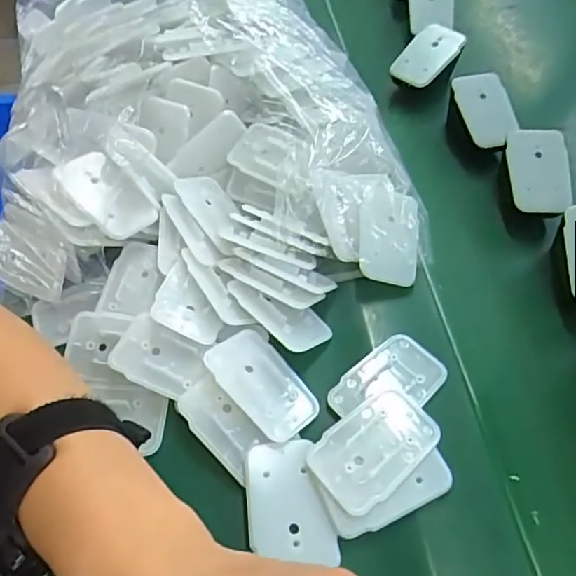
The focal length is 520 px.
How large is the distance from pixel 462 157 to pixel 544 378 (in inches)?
7.70

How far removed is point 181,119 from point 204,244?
0.101 m

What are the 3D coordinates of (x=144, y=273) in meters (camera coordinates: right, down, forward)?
(-0.098, -0.010, 0.358)

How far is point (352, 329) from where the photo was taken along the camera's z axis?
0.336m

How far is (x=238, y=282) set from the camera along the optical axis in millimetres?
341

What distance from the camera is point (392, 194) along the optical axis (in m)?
0.355

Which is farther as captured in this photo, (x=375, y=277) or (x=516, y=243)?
(x=516, y=243)

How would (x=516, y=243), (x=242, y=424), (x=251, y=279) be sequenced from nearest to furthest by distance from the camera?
(x=242, y=424), (x=251, y=279), (x=516, y=243)

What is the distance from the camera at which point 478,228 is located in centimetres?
40.8

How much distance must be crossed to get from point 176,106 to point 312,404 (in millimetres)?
235

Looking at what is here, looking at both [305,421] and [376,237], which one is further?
[376,237]

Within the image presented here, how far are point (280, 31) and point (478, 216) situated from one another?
21.1 centimetres

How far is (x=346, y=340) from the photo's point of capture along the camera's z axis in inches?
13.08

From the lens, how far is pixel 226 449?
29.3 cm

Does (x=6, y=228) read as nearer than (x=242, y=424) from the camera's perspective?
No

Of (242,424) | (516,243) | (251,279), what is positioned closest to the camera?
(242,424)

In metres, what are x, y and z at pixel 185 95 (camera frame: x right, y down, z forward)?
(-0.075, -0.141, 0.383)

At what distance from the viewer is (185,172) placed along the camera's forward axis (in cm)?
38.5

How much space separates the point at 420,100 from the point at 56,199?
1.029 ft

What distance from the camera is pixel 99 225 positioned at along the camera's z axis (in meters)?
0.343

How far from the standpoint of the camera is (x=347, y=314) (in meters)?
0.345

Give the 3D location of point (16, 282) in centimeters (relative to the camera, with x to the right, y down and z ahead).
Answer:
(-19.0, -0.4, 36.6)
